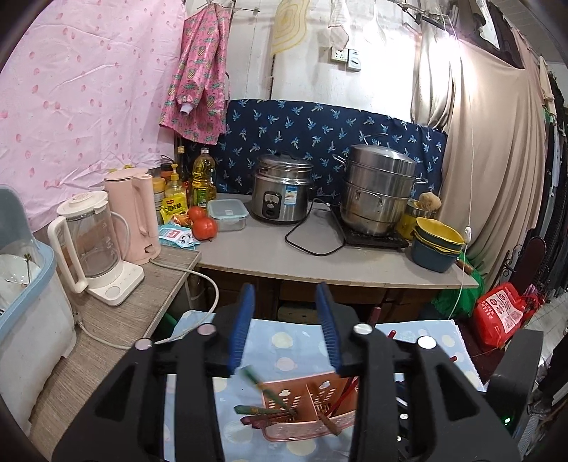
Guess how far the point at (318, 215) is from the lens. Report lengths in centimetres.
103.0 cm
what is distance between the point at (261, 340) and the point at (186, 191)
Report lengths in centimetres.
72.4 cm
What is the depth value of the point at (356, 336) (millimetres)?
74 mm
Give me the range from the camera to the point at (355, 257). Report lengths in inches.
28.8 in
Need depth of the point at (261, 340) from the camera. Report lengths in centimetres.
43.0 cm
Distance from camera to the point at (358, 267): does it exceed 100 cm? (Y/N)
N
